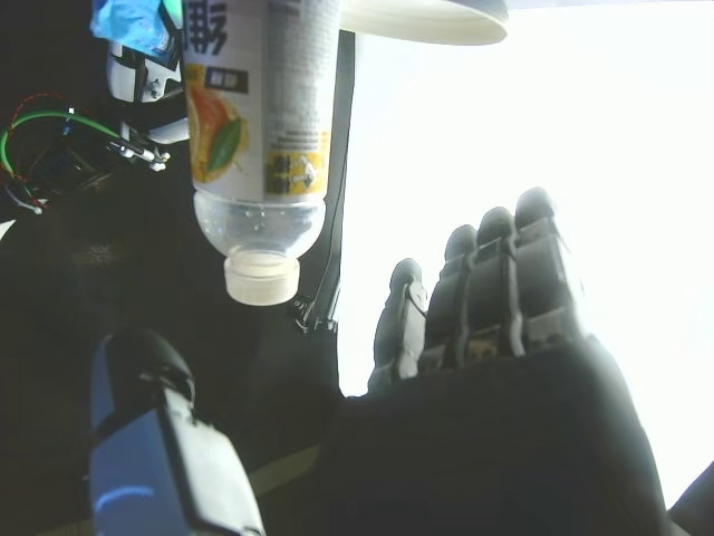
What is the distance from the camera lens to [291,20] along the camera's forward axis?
0.385 ft

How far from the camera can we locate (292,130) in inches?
5.31

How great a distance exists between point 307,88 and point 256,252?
0.238 feet

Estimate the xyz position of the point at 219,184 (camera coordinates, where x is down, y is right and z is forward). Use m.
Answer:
(-0.034, -0.064, 0.139)

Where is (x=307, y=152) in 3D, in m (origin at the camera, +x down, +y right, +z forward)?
(-0.048, -0.030, 0.143)

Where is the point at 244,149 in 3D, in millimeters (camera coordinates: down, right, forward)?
(-46, -51, 132)

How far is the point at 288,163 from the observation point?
140mm

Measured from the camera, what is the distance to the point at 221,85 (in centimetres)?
12.2

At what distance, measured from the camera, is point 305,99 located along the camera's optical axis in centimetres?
13.3

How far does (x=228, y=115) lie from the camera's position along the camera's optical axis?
0.127m

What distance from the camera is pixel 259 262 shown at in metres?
0.164

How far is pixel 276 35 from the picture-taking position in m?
0.118

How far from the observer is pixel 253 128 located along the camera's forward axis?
13.0 centimetres
